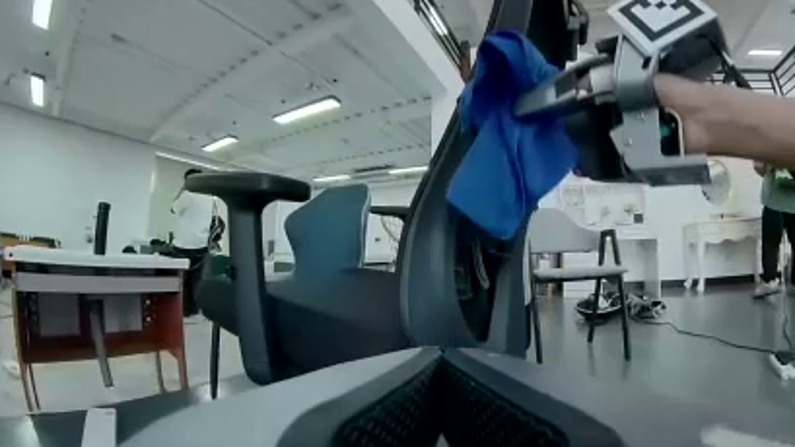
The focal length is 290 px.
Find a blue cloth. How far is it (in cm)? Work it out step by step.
Location: (508, 135)
Edges: (504, 244), (527, 39)
Apparent size = sqrt((527 - 504)^2 + (244 - 39)^2) = 206 px
Physical size ≈ 20.2 cm
Depth = focal length * physical size / apparent size = 290 * 20.2 / 206 = 28.4 cm
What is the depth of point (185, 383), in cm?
80.6
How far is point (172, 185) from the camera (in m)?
4.888
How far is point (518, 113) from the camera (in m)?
0.277
